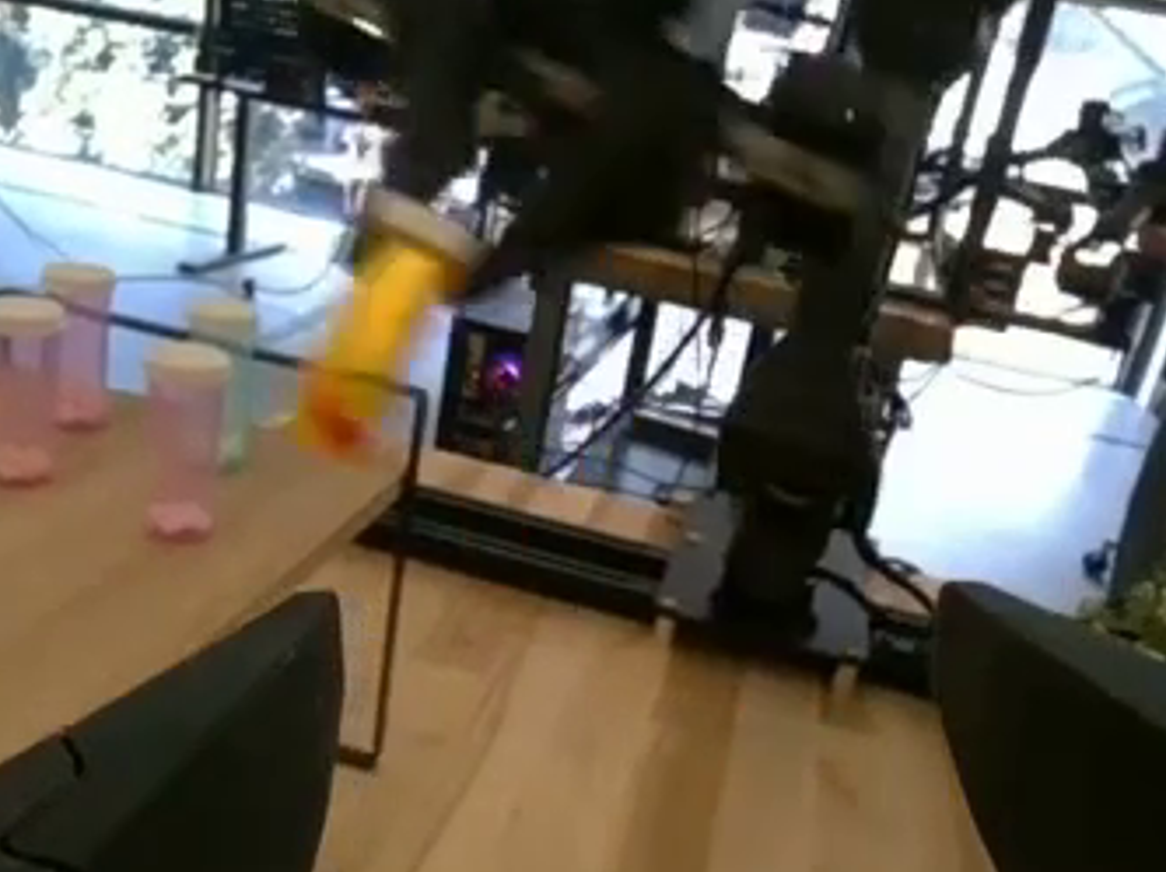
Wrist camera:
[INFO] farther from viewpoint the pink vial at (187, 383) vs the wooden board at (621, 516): wooden board
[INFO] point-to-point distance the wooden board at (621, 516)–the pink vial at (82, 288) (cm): 46.7
